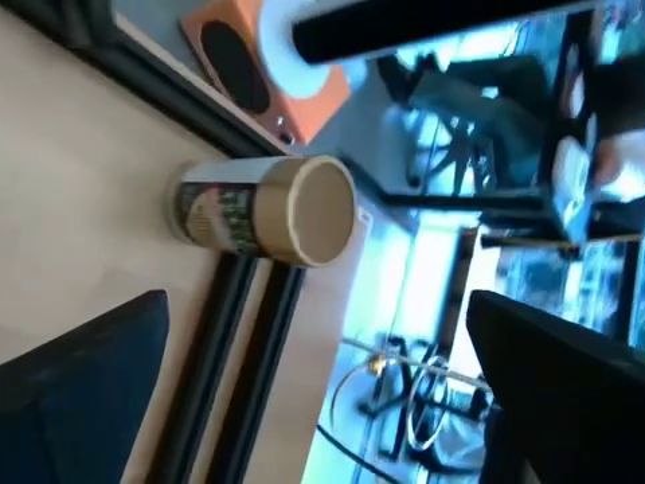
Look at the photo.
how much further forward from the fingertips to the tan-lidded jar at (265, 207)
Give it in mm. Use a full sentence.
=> Along the gripper's pointing direction, the tan-lidded jar at (265, 207) lies ahead of the fingertips by 117 millimeters.
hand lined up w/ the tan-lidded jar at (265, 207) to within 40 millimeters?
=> Yes
